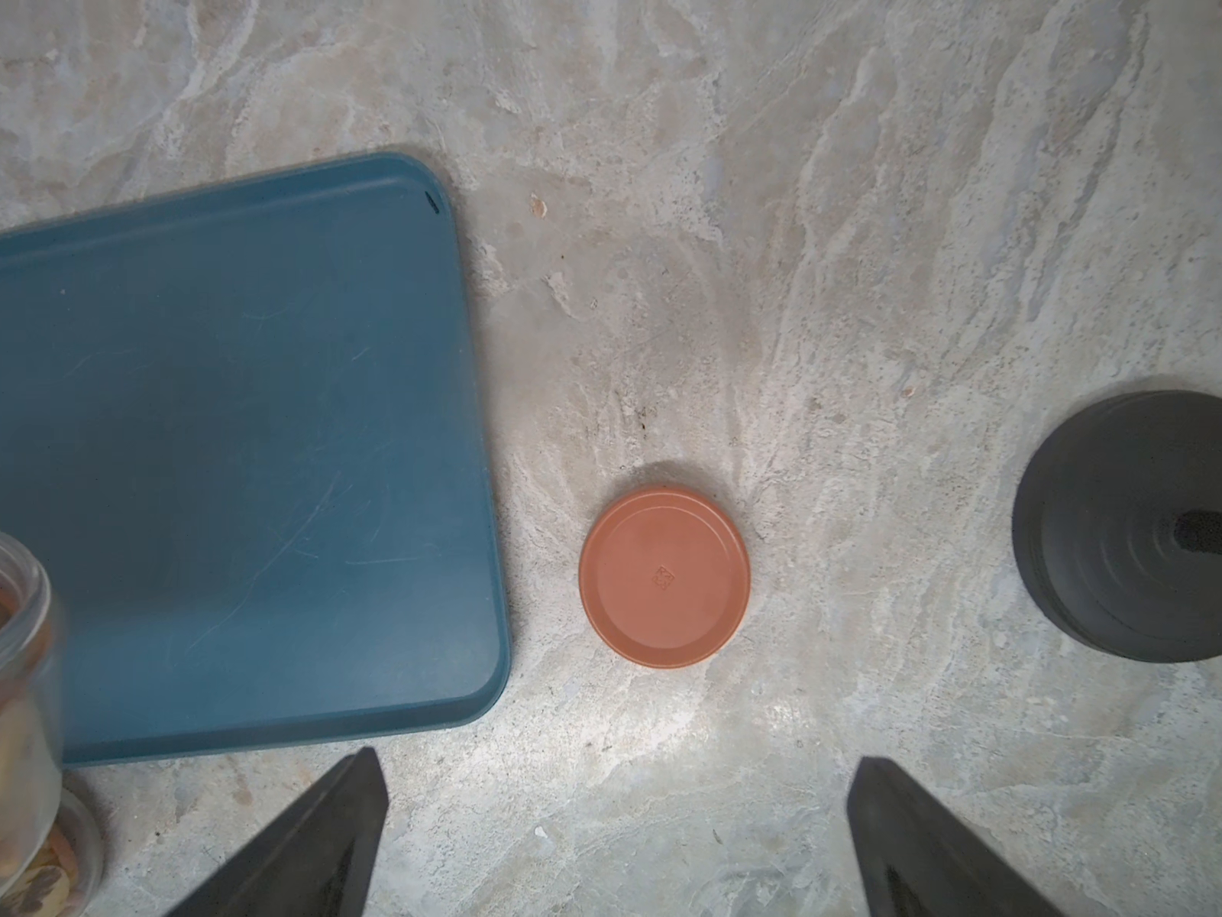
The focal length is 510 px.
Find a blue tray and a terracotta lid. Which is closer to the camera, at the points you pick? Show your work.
Blue tray: pixel (191, 393), depth ≈ 27.7 cm
Terracotta lid: pixel (664, 558), depth ≈ 24.5 cm
Depths: 24.5 < 27.7
Closer: terracotta lid
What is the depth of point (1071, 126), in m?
0.238
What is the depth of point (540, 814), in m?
0.273
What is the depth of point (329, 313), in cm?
27.0
